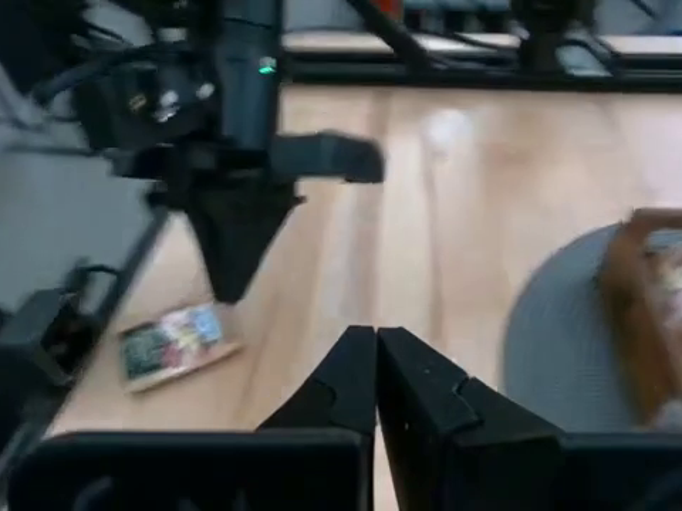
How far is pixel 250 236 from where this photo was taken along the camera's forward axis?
265mm

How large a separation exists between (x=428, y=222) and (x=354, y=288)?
96 mm

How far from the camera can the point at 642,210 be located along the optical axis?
1.002 ft

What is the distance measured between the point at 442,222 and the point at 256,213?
7.26 inches

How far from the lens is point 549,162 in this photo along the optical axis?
44.6 cm

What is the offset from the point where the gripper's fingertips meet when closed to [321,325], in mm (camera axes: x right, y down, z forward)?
(-21, 29, 208)

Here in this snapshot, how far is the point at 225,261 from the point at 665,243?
0.893 feet

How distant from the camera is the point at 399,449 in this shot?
3.31 inches

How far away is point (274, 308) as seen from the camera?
1.081ft

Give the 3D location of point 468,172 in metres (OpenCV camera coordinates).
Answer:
(0.119, -0.078, 0.438)

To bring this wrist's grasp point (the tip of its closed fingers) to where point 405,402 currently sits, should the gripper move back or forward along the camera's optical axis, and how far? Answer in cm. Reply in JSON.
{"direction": "back", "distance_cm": 3.1}

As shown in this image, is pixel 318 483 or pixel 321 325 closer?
pixel 318 483

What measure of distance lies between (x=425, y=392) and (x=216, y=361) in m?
0.25

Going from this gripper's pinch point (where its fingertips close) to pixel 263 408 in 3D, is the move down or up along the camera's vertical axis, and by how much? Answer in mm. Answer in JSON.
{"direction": "down", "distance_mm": 72}

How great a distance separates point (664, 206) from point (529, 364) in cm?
21.8

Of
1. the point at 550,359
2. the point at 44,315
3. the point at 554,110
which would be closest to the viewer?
the point at 44,315

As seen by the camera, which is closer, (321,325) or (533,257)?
(321,325)

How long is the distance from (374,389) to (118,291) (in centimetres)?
31.9

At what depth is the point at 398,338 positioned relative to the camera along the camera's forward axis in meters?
0.10

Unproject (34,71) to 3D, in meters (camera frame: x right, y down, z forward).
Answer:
(-1.500, -0.901, 2.216)

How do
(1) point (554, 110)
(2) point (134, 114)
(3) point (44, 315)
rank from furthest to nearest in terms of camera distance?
1. (1) point (554, 110)
2. (3) point (44, 315)
3. (2) point (134, 114)

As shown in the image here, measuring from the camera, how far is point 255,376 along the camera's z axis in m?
0.29

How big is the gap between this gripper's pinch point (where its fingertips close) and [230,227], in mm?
165

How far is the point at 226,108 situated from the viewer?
230mm

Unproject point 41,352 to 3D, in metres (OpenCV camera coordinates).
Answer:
(-0.170, 0.055, 0.257)

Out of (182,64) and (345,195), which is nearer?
(182,64)

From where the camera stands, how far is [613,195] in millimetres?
410
